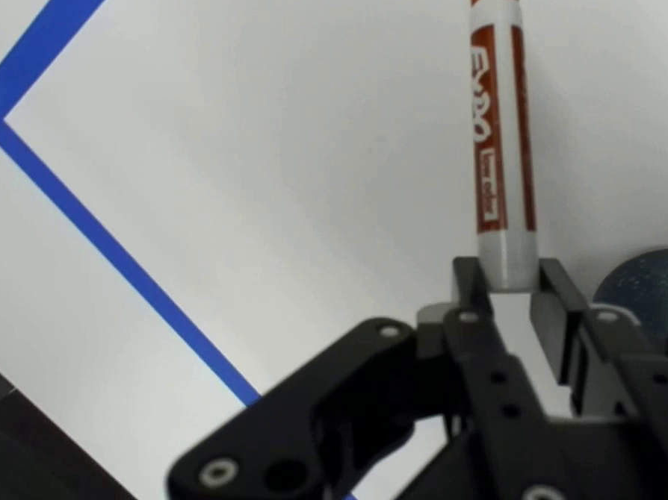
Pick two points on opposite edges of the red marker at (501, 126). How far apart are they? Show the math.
Actual span ≈ 1.6 cm
Edges: (473, 128), (529, 125)
Apparent span = √((529 - 473)² + (128 - 125)²) = 56 px
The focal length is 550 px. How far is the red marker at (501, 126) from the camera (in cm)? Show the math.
Depth = focal length · actual span / apparent span = 550 · 1.6 / 56 = 15.7 cm
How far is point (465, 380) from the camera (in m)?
0.096
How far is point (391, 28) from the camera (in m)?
0.293
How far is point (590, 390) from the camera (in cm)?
12.1
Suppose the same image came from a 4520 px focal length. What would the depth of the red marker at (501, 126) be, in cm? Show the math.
Depth = focal length · actual span / apparent span = 4520 · 1.6 / 56 = 129.1 cm
